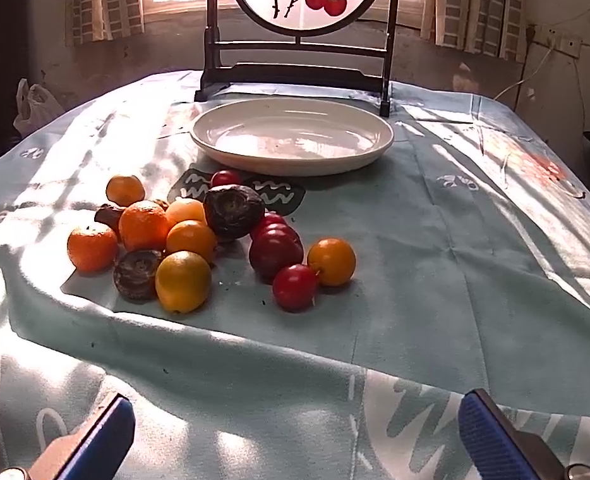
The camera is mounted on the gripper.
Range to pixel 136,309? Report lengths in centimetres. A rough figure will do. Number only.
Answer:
26
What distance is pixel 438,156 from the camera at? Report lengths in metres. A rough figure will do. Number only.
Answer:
0.47
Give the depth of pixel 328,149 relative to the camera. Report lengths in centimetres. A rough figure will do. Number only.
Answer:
49
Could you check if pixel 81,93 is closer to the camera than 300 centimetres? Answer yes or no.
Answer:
Yes.
